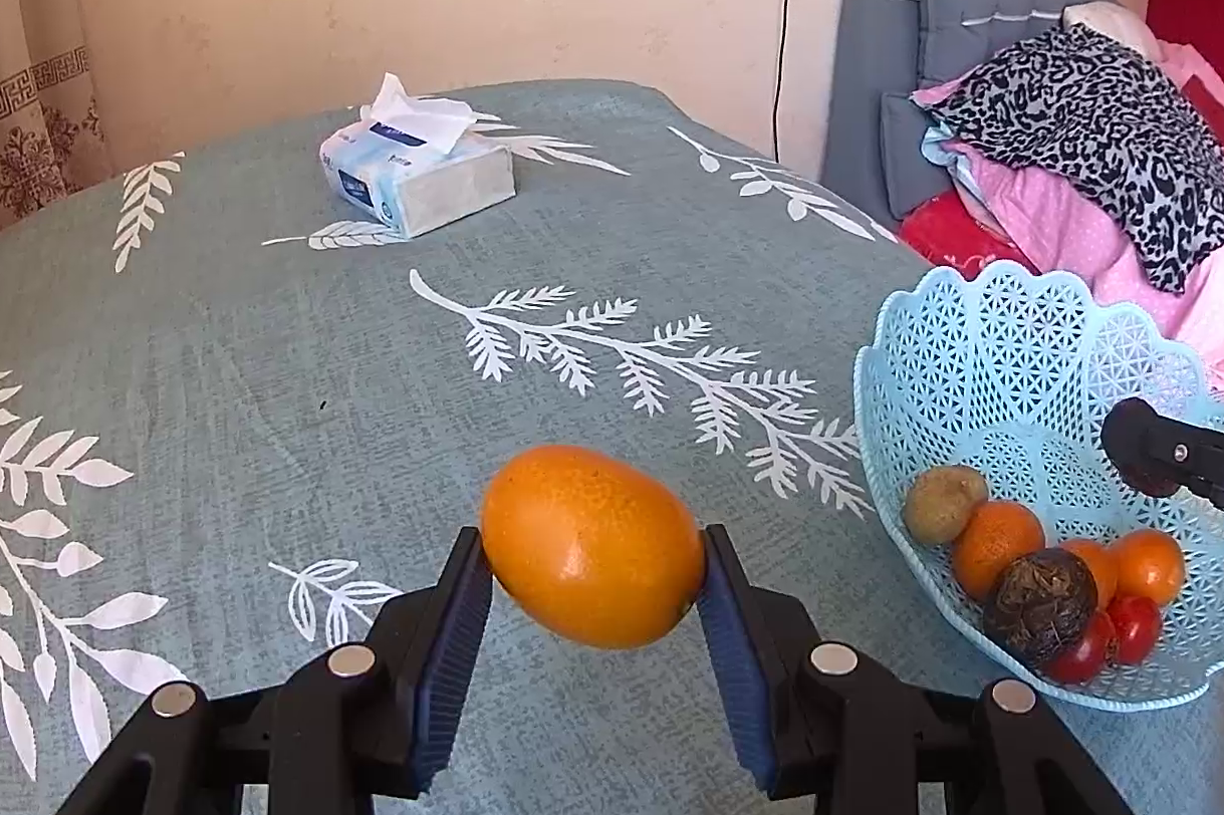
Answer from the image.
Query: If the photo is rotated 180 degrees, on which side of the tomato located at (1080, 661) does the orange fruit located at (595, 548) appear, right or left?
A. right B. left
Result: A
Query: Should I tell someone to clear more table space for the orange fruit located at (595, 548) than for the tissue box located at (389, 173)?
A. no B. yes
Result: A
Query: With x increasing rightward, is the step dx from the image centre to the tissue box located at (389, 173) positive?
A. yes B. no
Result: B
